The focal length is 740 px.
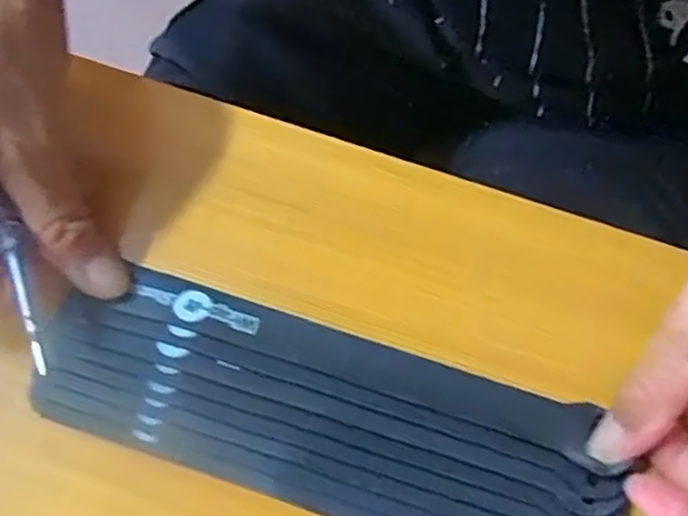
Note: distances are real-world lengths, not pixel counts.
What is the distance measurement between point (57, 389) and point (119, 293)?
0.038 meters

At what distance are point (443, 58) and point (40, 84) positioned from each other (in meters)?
0.210

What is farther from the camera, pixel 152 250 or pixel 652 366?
pixel 152 250

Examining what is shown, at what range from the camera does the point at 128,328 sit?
0.848 feet

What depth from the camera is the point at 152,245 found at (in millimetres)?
274

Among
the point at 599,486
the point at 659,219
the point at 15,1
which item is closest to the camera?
the point at 15,1

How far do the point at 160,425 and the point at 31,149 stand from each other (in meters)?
0.099

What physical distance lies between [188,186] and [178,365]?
0.234 ft

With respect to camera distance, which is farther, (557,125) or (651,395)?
(557,125)

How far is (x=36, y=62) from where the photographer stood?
0.746 ft

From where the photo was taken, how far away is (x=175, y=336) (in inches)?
10.09

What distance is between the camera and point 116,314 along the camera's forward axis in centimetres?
26.0

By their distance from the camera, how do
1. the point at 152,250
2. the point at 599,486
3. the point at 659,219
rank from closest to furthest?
the point at 599,486, the point at 152,250, the point at 659,219

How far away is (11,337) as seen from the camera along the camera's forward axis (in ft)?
0.868

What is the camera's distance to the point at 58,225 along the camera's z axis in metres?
0.246

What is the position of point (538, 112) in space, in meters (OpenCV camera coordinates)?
(0.096, -0.072, 0.362)

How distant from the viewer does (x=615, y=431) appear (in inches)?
9.59

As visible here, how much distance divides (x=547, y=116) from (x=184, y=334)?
21.0 centimetres

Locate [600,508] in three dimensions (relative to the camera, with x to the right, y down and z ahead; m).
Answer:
(0.084, 0.082, 0.241)

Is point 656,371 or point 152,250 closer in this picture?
point 656,371

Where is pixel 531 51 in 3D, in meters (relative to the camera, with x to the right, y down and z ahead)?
(0.086, -0.094, 0.336)

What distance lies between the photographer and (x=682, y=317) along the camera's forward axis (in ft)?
0.721

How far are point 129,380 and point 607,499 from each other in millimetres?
164
